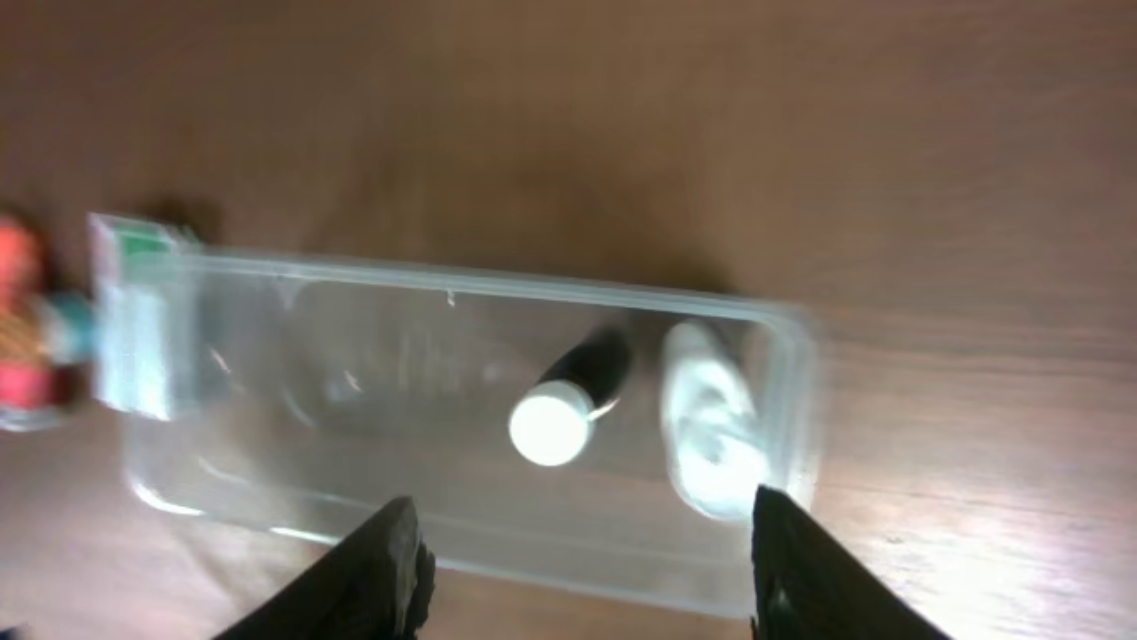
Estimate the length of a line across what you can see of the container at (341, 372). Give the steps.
Physical size ~ 42.6 cm
Edge pixels: (136, 382), (815, 467)
Size in the image = sqrt((815 - 136)**2 + (467 - 382)**2) = 684 px
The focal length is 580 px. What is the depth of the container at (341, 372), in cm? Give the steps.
Depth = focal length * physical size / size in the image = 580 * 42.6 / 684 = 36.1 cm
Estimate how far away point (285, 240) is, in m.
0.368
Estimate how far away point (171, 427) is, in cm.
41.0
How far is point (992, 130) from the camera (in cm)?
28.0
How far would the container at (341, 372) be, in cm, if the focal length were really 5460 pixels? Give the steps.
Depth = focal length * physical size / size in the image = 5460 * 42.6 / 684 = 340.1 cm
